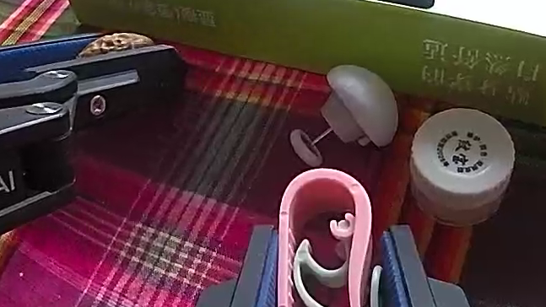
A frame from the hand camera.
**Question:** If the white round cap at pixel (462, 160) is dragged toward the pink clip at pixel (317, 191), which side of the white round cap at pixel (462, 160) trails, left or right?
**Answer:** right

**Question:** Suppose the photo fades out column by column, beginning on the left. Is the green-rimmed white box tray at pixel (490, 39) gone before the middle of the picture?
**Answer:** no

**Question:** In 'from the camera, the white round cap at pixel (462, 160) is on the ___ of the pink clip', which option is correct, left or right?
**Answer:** right

